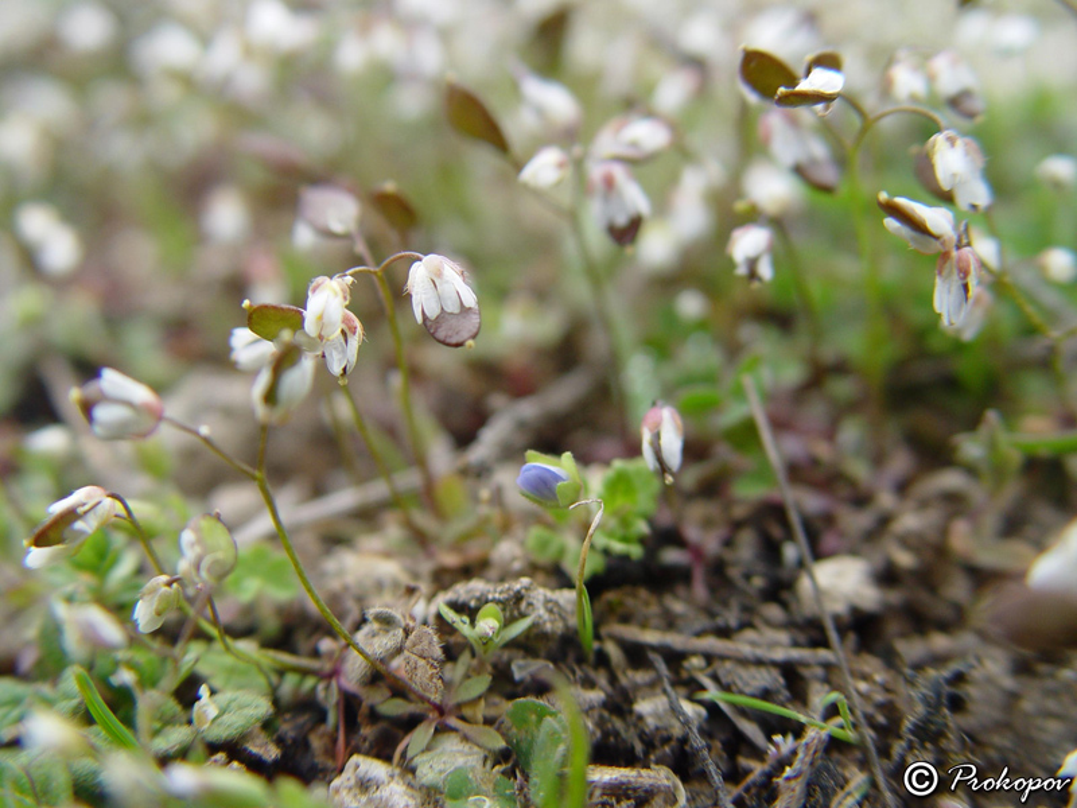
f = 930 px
**Question:** Estimate how far from the lens the small rock at (842, 587) is.
**Answer:** Around 64 mm.

**Question:** Kindly provide the distance between the blurred white flower at (119, 406) and the thin stem at (317, 597).
**Answer:** Approximately 15 mm.

